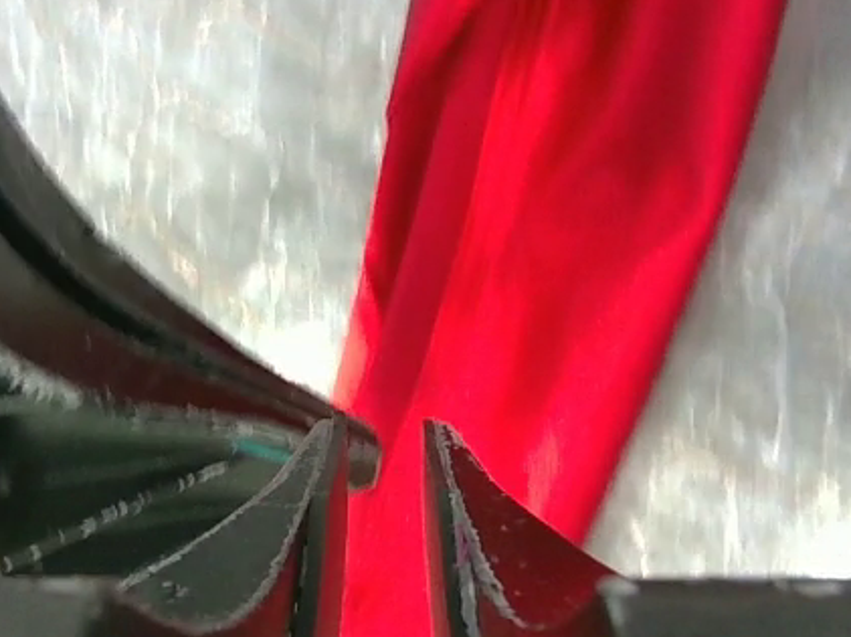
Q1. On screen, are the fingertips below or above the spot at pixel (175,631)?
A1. Above.

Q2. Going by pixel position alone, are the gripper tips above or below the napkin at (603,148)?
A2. Below.

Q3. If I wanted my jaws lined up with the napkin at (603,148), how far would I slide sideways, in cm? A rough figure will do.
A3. 5 centimeters right.

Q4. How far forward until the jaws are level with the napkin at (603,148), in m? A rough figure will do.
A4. 0.06 meters.

